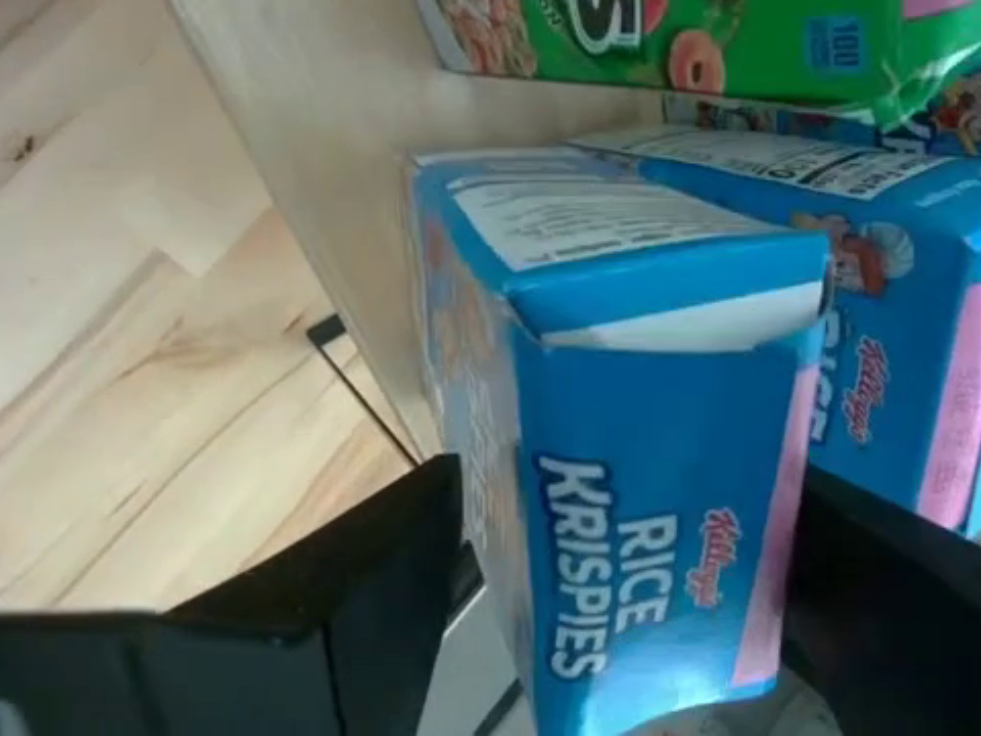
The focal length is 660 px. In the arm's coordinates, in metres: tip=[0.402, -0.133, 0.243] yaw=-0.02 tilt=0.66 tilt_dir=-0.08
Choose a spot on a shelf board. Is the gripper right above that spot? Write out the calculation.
Shelf board: pixel (346, 187)
Going straight down, the gripper lands at: (615, 484)
Error right in the image: about -0.001 m
Error up in the image: about 0.037 m
Image right, in the arm's axes = (cos(yaw), sin(yaw)) = (cos(-0.02), sin(-0.02)) = (1.000, -0.020)
Image up, in the arm's axes = (-sin(yaw), cos(yaw)) = (0.020, 1.000)
Move = error right * image right + error up * image up = -0.001 * (1.000, -0.020) + 0.037 * (0.020, 1.000) = (0.000, 0.037) m
New position = tip + move = (0.402, -0.133) + (0.000, 0.037) = (0.402, -0.096) m
Distance to move = sqrt(0.000^2 + 0.037^2) = 0.037 m
Lined up (within 0.02 m)? 0.037 >= 0.02, so no
